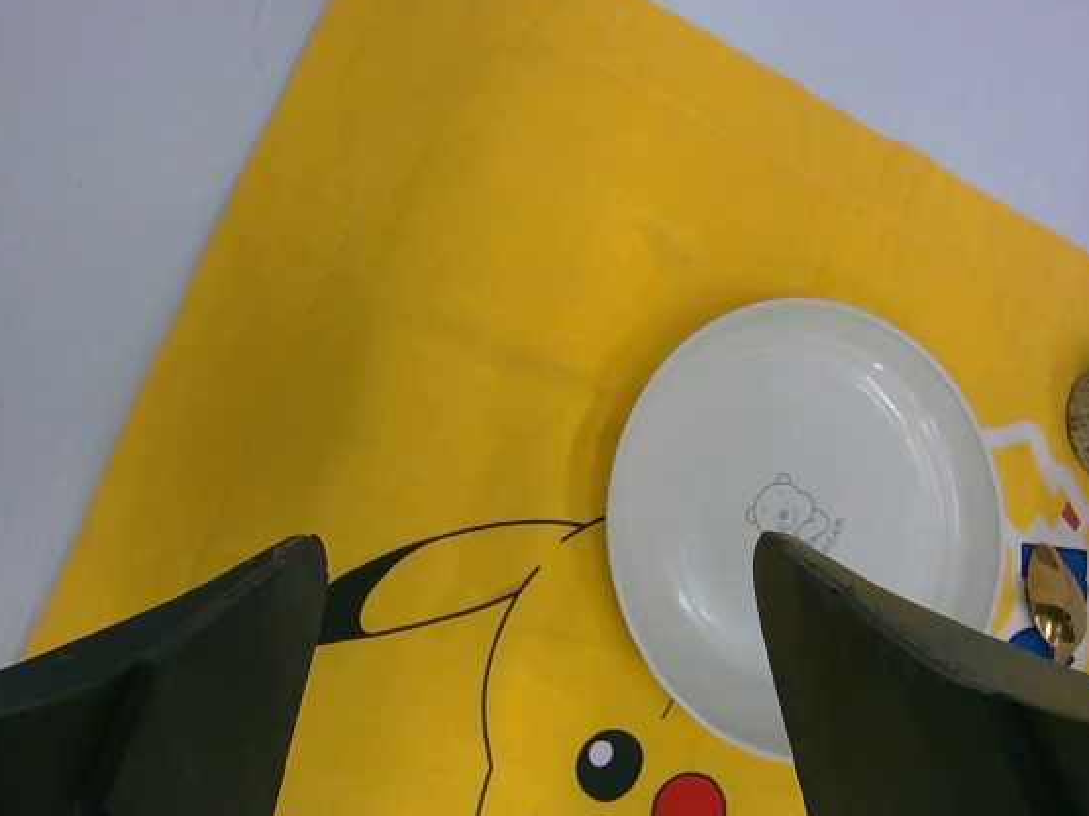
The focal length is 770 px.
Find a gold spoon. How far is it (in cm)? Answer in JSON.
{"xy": [1056, 597], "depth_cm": 38.7}
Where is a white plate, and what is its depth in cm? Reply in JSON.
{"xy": [799, 416], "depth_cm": 35.1}
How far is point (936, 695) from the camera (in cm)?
8.0
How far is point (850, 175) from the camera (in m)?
0.38
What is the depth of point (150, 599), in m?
0.28
